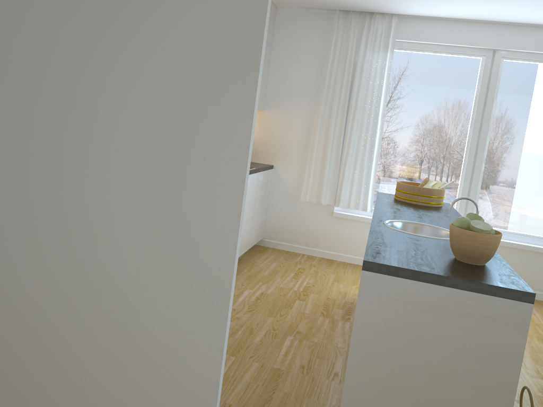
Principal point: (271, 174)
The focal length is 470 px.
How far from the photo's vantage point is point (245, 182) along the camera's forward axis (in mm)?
931

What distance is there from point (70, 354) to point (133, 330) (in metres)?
0.18

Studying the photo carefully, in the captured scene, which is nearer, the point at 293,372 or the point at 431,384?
the point at 431,384

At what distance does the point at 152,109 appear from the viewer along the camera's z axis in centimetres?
97

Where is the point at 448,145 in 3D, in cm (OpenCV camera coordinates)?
(188, -30, 499)

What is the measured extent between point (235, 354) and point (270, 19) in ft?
11.6

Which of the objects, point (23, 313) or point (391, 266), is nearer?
point (23, 313)

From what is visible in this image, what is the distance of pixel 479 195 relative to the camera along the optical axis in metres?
4.93

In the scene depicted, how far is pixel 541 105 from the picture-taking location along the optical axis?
4.75 m

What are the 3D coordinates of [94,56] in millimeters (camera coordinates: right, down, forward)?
(-374, -248, 992)

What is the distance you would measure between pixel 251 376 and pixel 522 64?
13.4 feet

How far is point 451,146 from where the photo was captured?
4.98 meters

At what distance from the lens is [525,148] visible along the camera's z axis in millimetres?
4810

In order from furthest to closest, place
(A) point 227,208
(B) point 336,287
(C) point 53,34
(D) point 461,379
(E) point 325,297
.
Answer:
(B) point 336,287
(E) point 325,297
(D) point 461,379
(C) point 53,34
(A) point 227,208

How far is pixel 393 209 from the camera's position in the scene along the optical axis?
320 centimetres

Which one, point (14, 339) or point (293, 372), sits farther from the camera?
point (293, 372)

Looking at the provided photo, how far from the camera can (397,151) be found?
512cm

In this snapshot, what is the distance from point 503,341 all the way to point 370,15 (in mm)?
4000

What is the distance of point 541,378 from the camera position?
10.1 feet

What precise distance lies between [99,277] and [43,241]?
16 centimetres

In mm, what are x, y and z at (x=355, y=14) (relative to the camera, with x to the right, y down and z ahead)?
(886, -1698, 4981)

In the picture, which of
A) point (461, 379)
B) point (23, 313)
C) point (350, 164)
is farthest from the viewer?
point (350, 164)

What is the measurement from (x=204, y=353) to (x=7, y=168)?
0.61 meters
